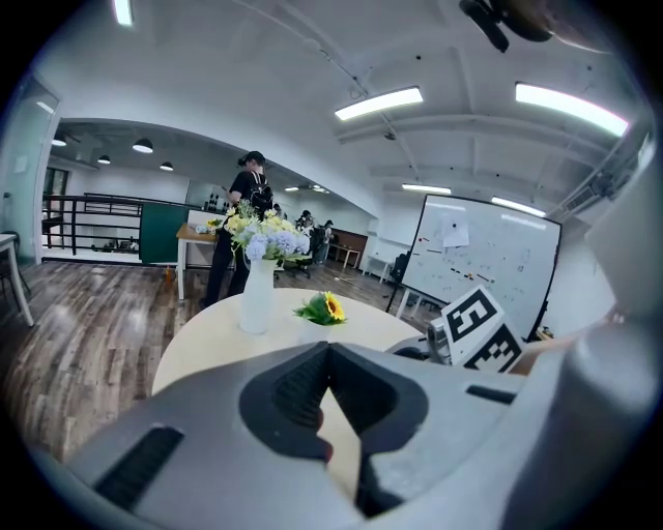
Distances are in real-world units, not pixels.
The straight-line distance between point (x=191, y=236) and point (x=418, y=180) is fifteen feet.
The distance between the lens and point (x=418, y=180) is eleven feet.
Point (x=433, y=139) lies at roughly seven feet from the camera.
